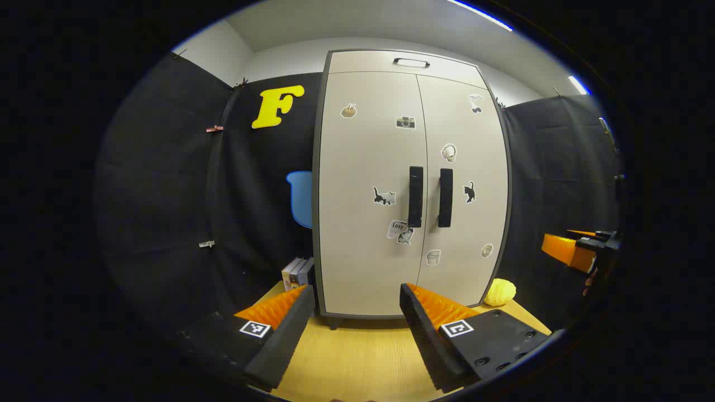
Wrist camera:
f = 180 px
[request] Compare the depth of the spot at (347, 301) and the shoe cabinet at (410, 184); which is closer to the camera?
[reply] the shoe cabinet at (410, 184)
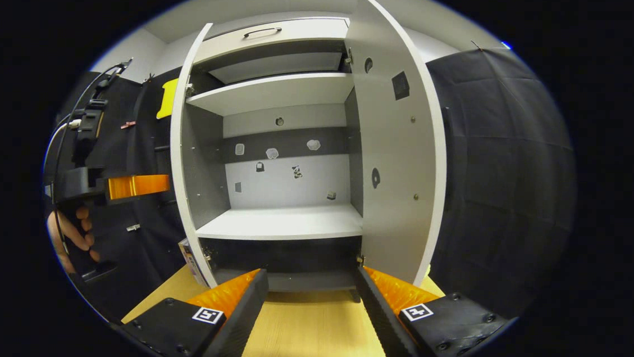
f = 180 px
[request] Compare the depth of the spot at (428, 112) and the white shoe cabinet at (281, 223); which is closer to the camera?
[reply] the spot at (428, 112)
